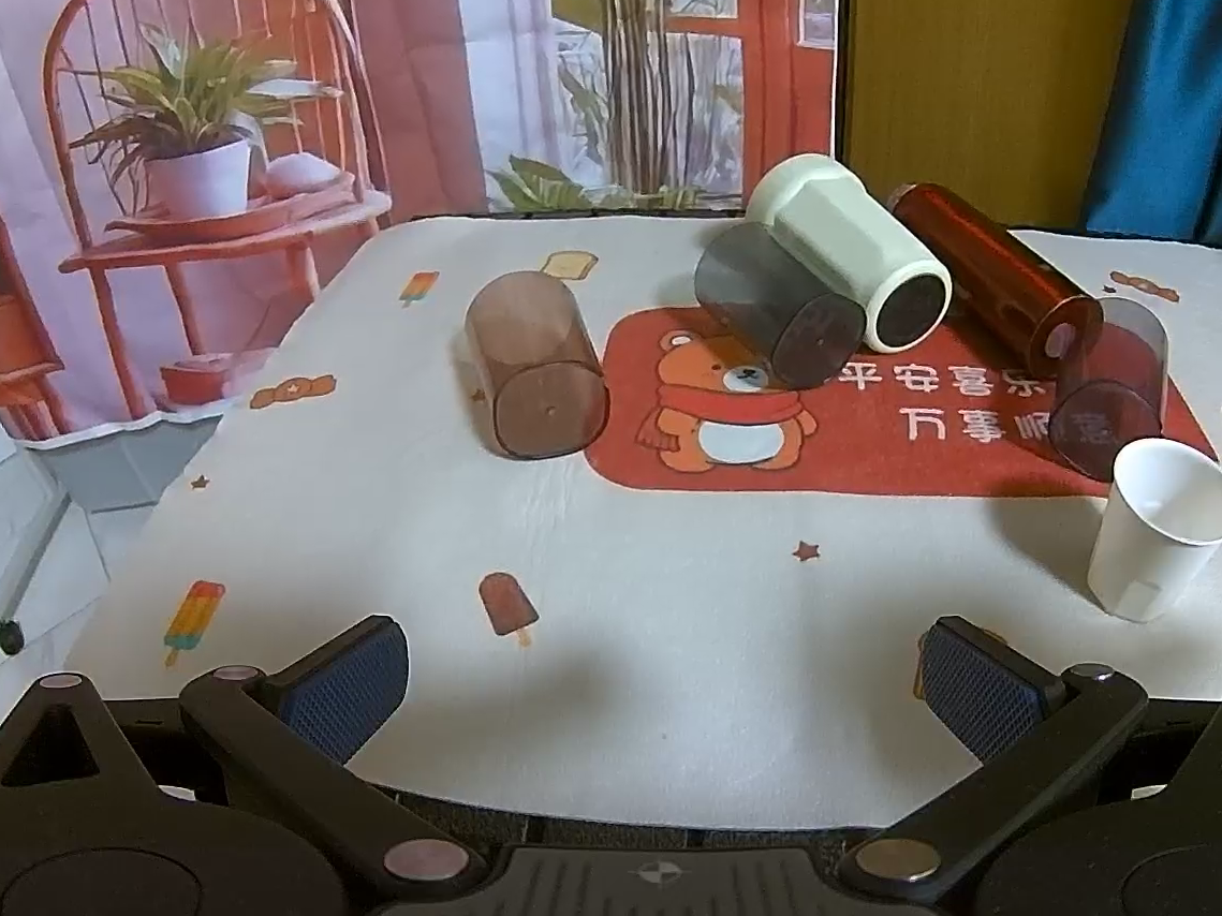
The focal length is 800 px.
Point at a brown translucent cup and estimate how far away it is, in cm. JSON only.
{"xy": [528, 339], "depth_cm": 40.5}
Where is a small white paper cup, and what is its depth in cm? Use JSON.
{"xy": [1136, 566], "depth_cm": 29.7}
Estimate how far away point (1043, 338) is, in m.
0.436
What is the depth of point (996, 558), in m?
0.355
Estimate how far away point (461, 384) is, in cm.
47.9
